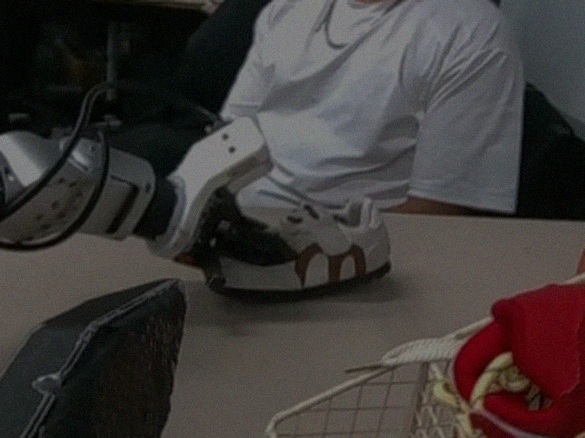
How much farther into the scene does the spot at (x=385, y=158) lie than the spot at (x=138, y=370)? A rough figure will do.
900 mm.
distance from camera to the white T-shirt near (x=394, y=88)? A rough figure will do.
959 mm.
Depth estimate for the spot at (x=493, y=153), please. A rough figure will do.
897 mm.
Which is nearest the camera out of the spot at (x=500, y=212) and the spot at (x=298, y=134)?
The spot at (x=500, y=212).
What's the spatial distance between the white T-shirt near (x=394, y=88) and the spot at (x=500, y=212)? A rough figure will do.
222 mm.
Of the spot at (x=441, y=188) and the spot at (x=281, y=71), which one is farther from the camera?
The spot at (x=281, y=71).
